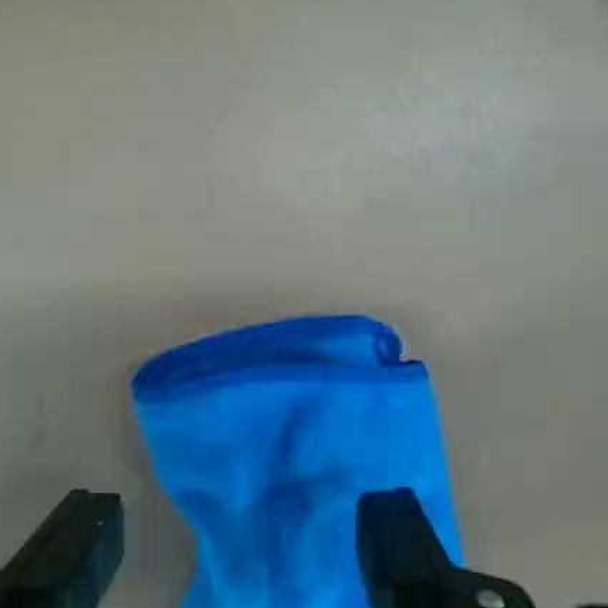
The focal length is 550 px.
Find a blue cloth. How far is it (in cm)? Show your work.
Location: (276, 421)
Edge pixels: (183, 513), (446, 473)
Span in the image = √((446 − 183)² + (513 − 473)²) = 266 px
Physical span ≈ 9.1 cm
Distance from the camera = focal length × physical span / span in the image = 550 × 9.1 / 266 = 18.8 cm
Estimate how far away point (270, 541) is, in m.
0.183
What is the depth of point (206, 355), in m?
0.188
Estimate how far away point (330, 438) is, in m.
0.179
